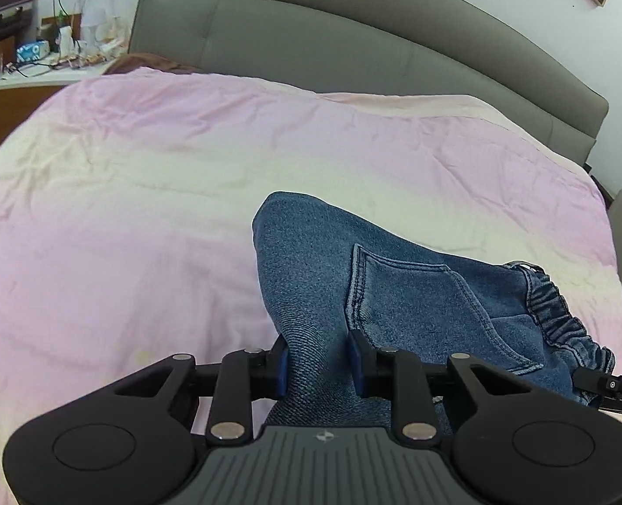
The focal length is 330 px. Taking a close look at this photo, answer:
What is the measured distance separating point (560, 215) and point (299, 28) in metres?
1.002

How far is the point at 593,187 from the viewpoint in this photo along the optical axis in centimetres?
77.3

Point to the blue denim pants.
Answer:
(393, 281)

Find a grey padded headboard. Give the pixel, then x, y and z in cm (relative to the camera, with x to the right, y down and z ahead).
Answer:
[367, 45], at (18.5, -72.8, 98.3)

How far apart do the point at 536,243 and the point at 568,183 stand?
344mm

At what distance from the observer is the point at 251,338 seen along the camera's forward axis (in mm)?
326

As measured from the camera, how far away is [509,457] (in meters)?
0.046

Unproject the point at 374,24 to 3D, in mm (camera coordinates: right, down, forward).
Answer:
(208, -805, 949)

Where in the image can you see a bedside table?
(29, 80)

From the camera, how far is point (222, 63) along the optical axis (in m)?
0.983

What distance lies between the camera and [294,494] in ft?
0.148

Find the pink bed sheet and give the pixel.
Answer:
(148, 211)

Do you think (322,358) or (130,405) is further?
(322,358)

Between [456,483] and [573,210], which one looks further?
[573,210]

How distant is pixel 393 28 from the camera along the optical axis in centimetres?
94.8

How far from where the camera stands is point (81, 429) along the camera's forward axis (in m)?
0.053

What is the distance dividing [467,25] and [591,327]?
1.056 m

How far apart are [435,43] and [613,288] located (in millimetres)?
987

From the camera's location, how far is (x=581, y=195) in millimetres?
741

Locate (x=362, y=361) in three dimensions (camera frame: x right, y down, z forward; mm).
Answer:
(18, 38, 110)

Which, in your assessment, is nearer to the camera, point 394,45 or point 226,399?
point 226,399
